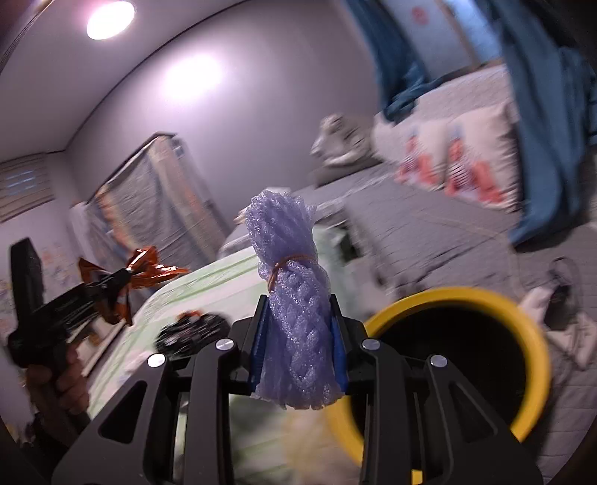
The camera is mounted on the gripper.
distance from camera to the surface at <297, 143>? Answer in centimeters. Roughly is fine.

223

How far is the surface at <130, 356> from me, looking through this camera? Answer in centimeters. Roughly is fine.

45

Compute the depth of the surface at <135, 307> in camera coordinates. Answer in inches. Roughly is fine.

92

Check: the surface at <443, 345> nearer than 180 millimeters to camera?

no

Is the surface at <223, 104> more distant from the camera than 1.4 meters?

yes

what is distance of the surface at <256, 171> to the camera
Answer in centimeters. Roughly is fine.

233

